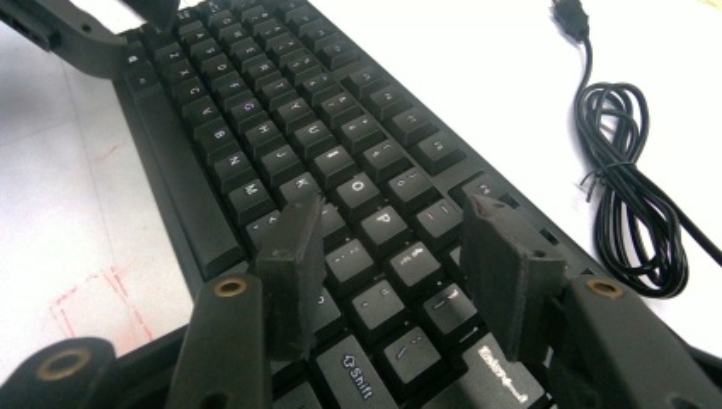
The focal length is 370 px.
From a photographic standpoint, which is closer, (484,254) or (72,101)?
(484,254)

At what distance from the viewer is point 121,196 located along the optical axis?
179 millimetres

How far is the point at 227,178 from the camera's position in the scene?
0.16m

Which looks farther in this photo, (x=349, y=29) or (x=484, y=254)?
(x=349, y=29)

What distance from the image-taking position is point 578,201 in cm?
16.9

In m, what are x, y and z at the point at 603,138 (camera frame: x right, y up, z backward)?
(0.117, 0.031, -0.177)

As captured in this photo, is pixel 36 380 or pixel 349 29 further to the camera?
pixel 349 29

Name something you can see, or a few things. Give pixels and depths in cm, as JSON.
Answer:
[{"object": "keys", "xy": [281, 109], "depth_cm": 17.7}]

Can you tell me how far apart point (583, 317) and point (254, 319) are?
0.177ft

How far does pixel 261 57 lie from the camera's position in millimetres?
203

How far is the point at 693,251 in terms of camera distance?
0.15 meters

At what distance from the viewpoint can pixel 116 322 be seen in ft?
0.47

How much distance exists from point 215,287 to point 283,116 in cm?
12.0

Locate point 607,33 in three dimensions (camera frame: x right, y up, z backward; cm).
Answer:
(16.0, 11.1, -23.8)

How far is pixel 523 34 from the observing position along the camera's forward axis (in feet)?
0.79

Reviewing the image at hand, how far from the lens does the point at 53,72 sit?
236 millimetres

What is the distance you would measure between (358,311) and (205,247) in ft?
0.21
